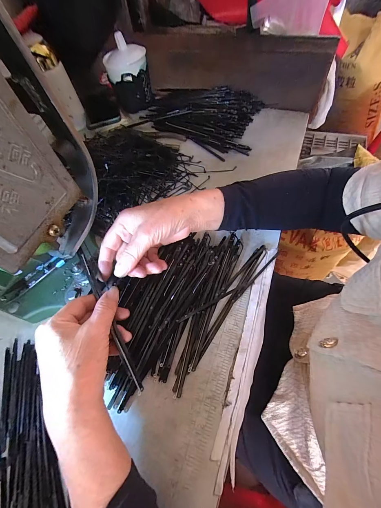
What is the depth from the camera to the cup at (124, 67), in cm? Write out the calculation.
Edges: (116, 31), (141, 110)
Actual size across the line of sight ≈ 18.0 cm
Size in the image = sqrt((141 - 116)^2 + (110 - 31)^2) = 83 px
Focal length ≈ 230 px
Distance from the camera = focal length * actual size / size in the image = 230 * 18.0 / 83 = 49.9 cm
